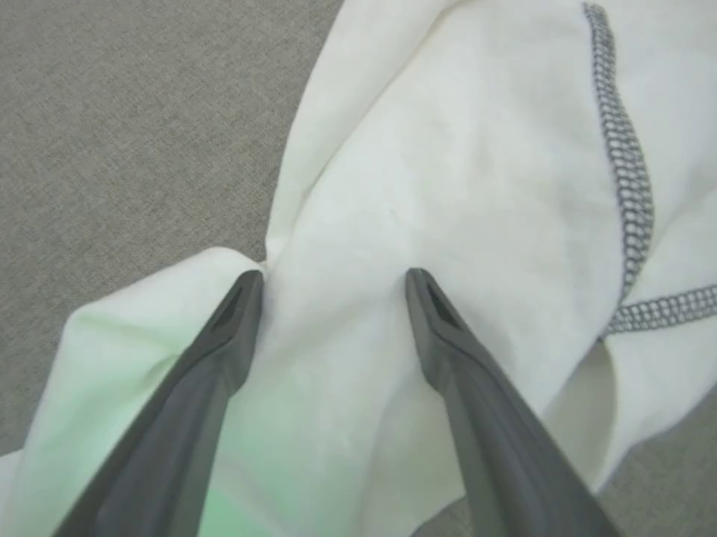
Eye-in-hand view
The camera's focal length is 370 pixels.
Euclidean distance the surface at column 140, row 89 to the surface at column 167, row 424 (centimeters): 14
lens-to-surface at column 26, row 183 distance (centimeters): 13
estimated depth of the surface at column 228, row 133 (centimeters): 14
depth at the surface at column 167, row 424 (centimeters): 6
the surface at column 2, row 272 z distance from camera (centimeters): 12
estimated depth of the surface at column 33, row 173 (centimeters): 13
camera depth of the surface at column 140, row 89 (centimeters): 14
